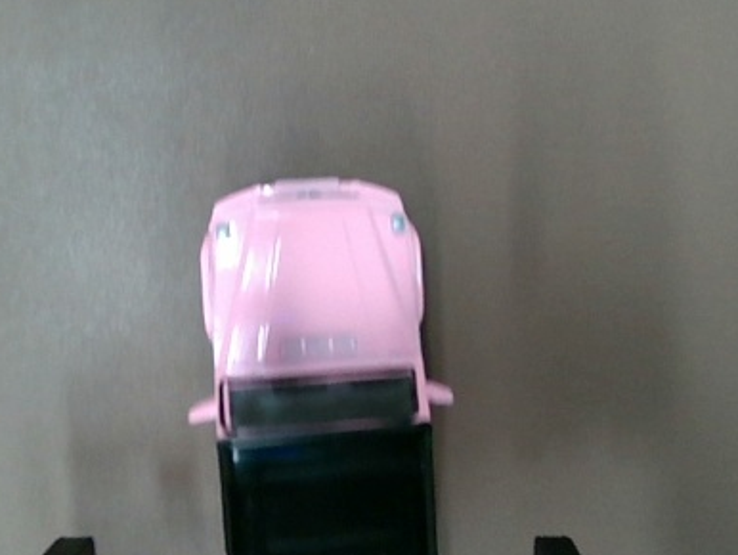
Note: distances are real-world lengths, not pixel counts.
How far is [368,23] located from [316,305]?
0.265 ft

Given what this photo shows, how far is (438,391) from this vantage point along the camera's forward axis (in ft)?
0.645

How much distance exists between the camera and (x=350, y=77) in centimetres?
19.4

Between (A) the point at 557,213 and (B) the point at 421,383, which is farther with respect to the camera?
(A) the point at 557,213

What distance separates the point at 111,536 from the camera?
19.4 centimetres

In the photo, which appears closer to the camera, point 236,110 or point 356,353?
point 356,353

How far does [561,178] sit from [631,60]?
0.038 meters

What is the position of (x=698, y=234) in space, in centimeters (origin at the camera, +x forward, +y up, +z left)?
(20.6, 1.2, -9.2)

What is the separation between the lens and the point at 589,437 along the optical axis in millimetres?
206

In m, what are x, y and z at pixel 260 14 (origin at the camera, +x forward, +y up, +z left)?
(0.191, 0.068, 0.028)

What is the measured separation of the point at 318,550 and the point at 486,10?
0.141 meters

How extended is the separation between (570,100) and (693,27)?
4.0 centimetres

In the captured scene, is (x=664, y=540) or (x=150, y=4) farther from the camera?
(x=664, y=540)

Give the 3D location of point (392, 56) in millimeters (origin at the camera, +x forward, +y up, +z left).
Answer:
(195, 58, -6)

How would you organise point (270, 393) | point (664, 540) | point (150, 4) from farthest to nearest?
point (664, 540), point (150, 4), point (270, 393)

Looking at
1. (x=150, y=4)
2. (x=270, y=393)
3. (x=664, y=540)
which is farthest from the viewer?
(x=664, y=540)

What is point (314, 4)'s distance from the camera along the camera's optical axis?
192 millimetres

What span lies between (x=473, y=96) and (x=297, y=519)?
4.58 inches

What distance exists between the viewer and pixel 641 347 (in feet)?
0.675

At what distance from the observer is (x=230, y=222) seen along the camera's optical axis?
165mm

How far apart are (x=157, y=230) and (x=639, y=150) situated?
131 millimetres

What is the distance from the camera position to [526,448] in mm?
204

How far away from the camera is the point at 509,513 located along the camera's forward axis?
205mm
